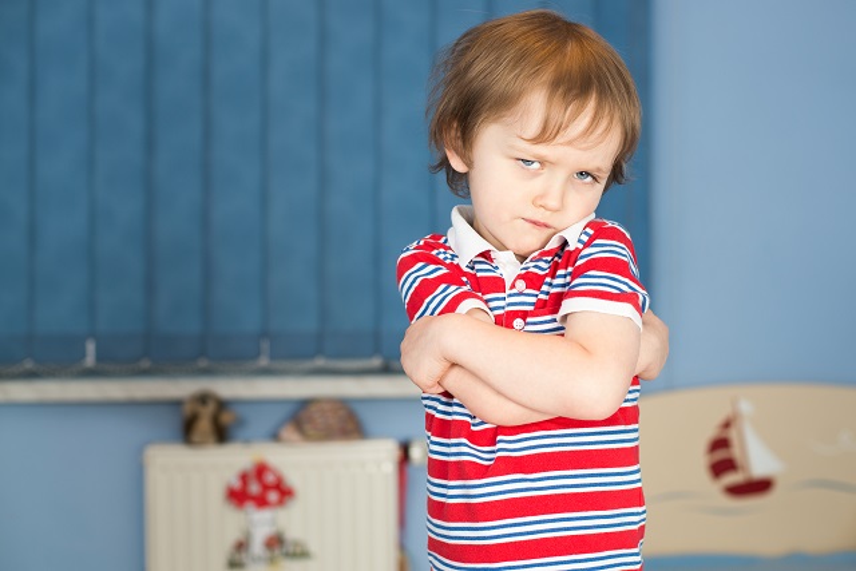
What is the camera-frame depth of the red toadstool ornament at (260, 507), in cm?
237.3
